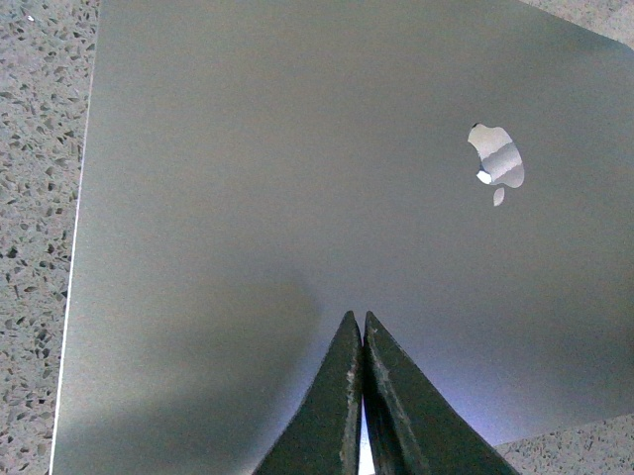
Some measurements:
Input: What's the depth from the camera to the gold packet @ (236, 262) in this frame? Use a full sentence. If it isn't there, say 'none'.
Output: none
